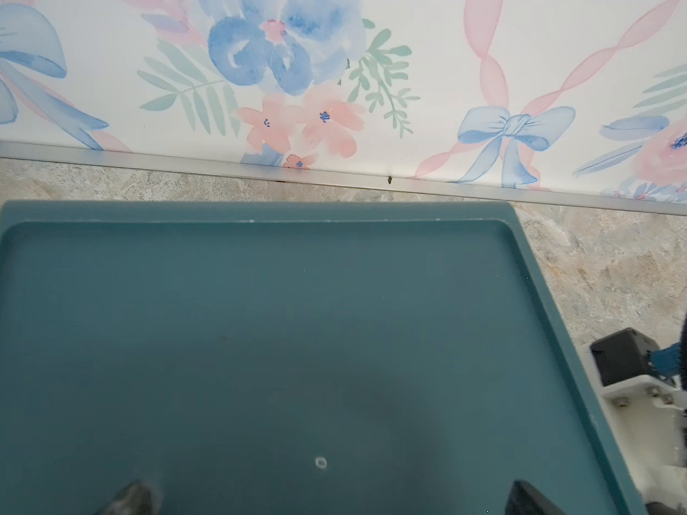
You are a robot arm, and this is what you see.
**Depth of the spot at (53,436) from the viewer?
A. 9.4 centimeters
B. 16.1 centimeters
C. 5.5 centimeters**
A

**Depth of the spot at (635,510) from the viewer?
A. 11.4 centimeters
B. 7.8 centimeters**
A

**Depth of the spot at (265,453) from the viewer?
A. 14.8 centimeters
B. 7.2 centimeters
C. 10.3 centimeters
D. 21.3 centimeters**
C

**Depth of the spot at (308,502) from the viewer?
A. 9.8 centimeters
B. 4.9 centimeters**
A

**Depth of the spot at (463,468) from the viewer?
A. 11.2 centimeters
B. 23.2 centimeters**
A

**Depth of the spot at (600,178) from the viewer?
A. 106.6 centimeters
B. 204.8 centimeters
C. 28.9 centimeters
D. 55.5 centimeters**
D

